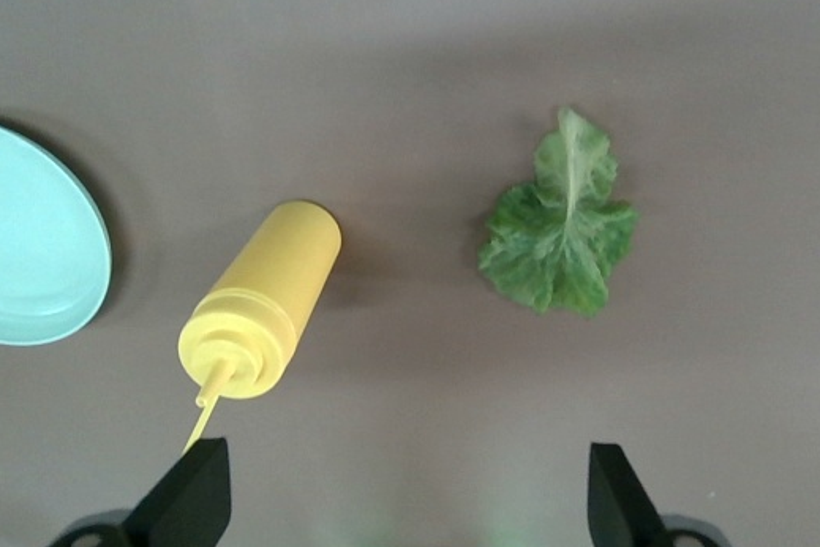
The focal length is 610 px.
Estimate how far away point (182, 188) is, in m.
0.48
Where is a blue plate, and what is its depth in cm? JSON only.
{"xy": [29, 250], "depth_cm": 50.1}
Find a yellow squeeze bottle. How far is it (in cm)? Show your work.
Location: (239, 340)
Edges: (206, 297), (293, 353)
Span in pixels = √((293 - 206)² + (353 - 297)²) = 103 px
Real span ≈ 5.9 cm
Depth = focal length · real span / span in pixels = 610 · 5.9 / 103 = 34.9 cm
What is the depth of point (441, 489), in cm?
61.0
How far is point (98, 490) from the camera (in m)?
0.62
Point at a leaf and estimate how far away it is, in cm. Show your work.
Location: (558, 239)
Edges: (525, 304), (607, 140)
Span in pixels = √((607 - 525)² + (304 - 140)²) = 183 px
Real span ≈ 14.8 cm
Depth = focal length · real span / span in pixels = 610 · 14.8 / 183 = 49.3 cm
